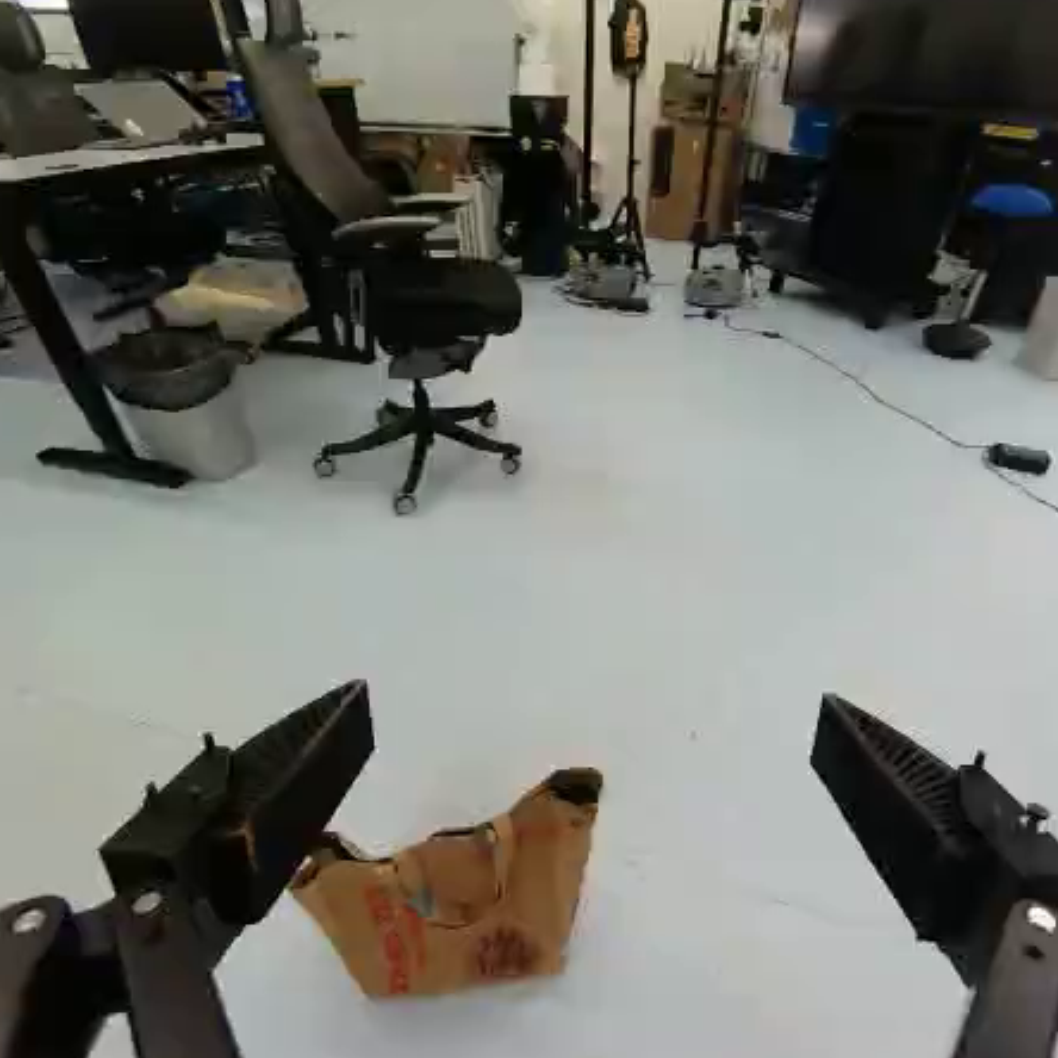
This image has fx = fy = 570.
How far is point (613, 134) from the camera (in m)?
4.286
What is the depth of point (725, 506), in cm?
182.5
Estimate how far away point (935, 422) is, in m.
2.289
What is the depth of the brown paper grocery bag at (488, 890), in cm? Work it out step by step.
Real size ≈ 33.2 cm
Opposite edges: (328, 934), (586, 864)
Size in pixels = sqrt((586 - 328)^2 + (934 - 864)^2) = 267 px
Distance = focal length * real size / size in pixels = 570 * 33.2 / 267 = 70.9 cm
